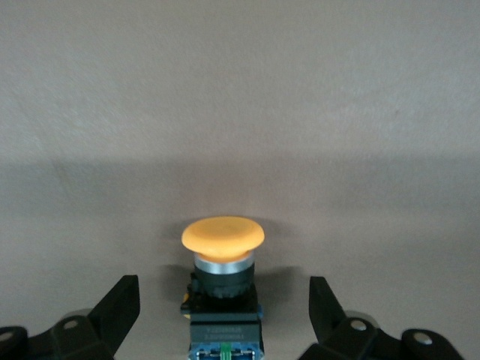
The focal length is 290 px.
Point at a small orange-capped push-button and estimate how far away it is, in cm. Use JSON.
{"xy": [222, 239], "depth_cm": 12.8}
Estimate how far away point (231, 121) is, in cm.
14.7
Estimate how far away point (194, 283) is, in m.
0.140
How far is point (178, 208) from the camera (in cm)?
15.4
